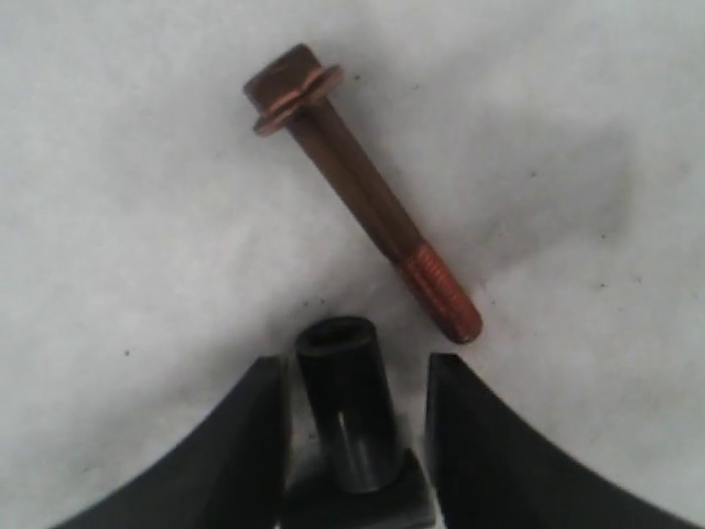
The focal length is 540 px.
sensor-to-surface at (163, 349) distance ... 5 inches.
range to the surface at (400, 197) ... 5 inches.
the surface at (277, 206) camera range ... 5 inches.
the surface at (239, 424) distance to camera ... 3 inches.
